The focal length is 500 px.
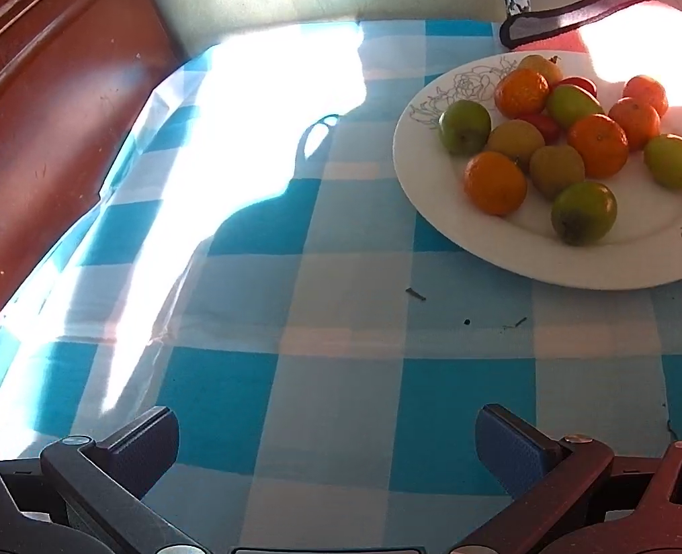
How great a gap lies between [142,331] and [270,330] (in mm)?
74

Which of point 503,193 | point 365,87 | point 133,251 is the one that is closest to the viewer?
point 503,193

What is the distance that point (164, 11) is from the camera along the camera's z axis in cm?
41.6

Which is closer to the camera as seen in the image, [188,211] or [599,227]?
[599,227]

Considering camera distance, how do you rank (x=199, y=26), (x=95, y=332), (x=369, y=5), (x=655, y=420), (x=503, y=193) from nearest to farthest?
(x=655, y=420) < (x=503, y=193) < (x=95, y=332) < (x=369, y=5) < (x=199, y=26)

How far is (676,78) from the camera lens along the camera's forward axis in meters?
0.262

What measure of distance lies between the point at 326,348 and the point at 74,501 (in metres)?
0.155

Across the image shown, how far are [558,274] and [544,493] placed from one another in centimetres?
14.1

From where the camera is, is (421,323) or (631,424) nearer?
(631,424)

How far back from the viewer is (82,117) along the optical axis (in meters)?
0.328

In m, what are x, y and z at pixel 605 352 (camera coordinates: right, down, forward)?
(0.109, 0.030, 0.185)

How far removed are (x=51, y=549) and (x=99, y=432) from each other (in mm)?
188

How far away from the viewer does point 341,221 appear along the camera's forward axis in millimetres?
263

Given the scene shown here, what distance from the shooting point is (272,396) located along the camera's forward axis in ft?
0.694

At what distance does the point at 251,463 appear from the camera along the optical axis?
0.641 feet

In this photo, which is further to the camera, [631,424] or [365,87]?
[365,87]

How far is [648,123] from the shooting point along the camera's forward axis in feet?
0.742

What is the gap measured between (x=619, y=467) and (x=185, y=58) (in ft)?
1.641

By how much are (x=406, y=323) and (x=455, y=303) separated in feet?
0.079

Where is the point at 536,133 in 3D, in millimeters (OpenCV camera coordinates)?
(101, -74, 237)

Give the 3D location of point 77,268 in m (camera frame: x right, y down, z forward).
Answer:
(-0.173, -0.007, 0.298)

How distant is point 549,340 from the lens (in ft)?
0.643

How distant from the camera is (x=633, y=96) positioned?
0.807 feet
